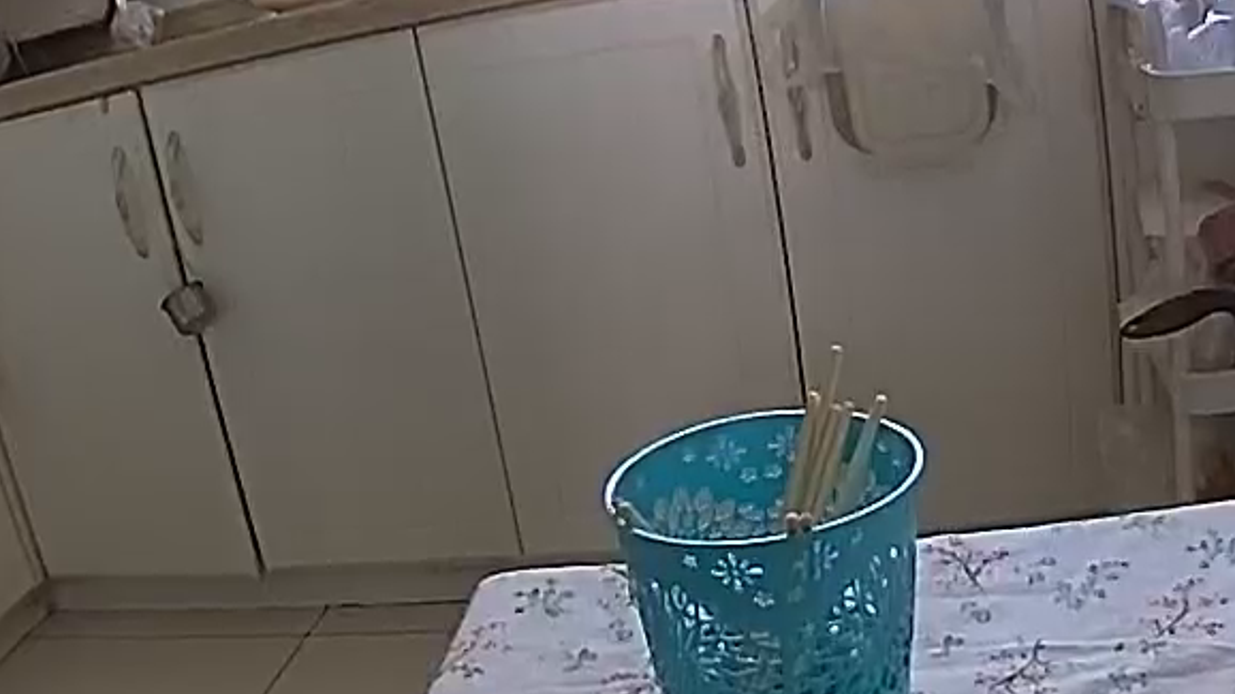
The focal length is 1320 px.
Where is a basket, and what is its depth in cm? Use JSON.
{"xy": [776, 635], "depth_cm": 48.6}
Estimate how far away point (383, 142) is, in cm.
148.4
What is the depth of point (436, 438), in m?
1.602
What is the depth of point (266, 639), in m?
1.700
